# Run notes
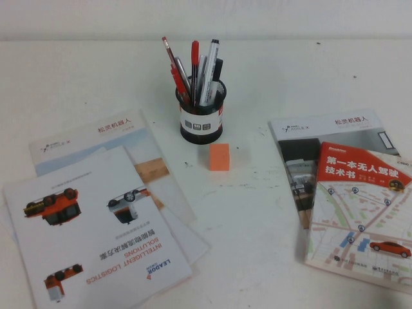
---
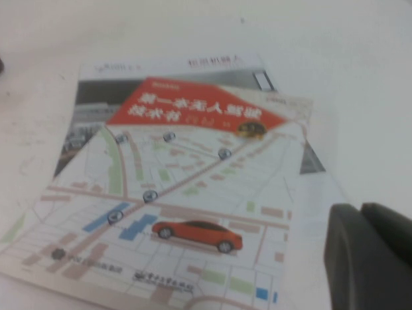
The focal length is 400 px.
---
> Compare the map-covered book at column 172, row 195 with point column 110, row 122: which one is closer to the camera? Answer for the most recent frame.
The map-covered book at column 172, row 195.
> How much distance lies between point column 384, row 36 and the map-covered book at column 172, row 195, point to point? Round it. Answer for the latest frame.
40 centimeters.
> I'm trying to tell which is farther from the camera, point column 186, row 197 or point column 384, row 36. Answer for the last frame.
Point column 384, row 36.
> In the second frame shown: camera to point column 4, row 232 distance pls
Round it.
28 centimeters.
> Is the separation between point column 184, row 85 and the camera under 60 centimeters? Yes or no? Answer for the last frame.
Yes.
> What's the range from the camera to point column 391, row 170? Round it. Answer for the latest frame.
33 centimeters.
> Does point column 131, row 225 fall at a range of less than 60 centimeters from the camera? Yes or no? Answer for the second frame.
Yes.
